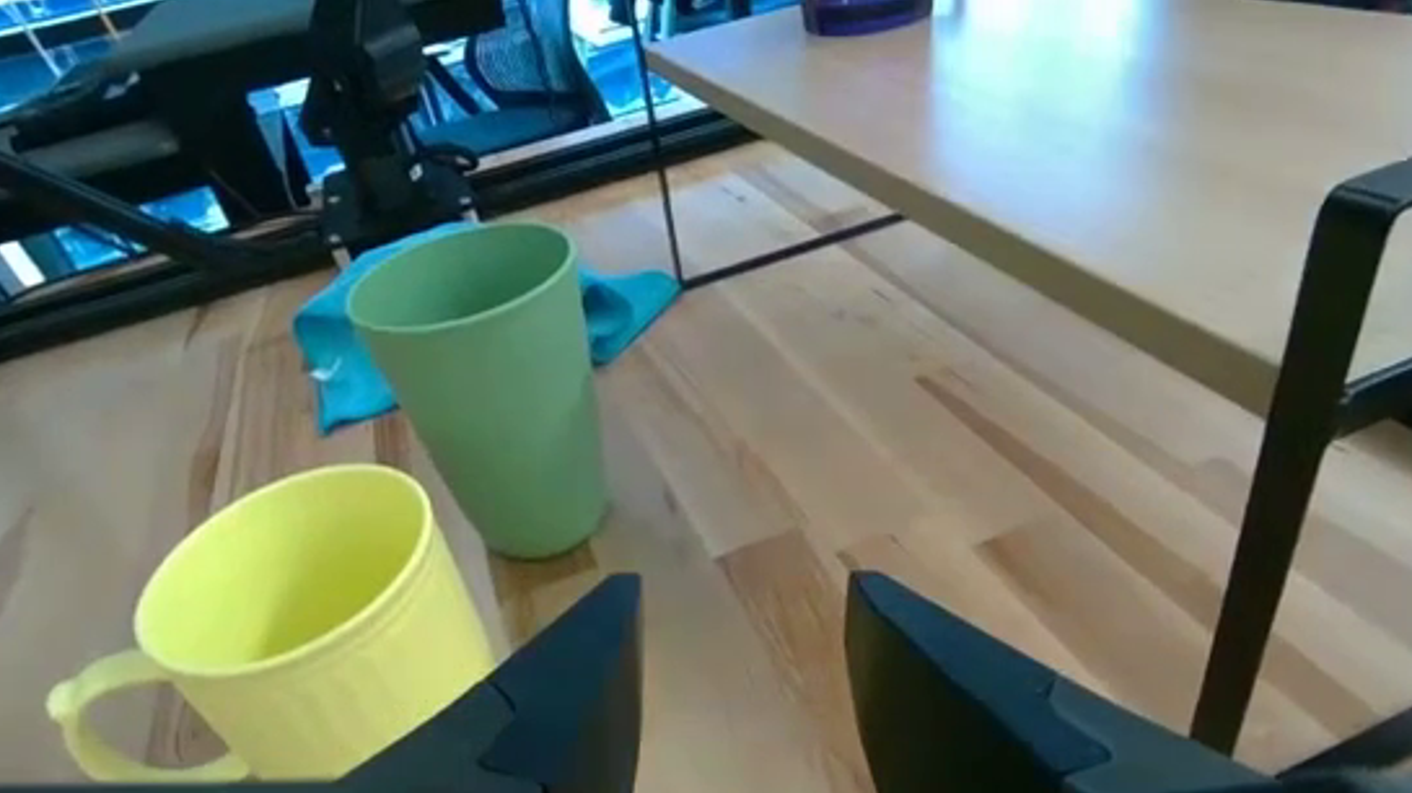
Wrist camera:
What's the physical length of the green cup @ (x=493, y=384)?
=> The estimated length of the green cup @ (x=493, y=384) is 13.6 centimetres.
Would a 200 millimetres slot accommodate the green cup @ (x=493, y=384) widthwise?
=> yes
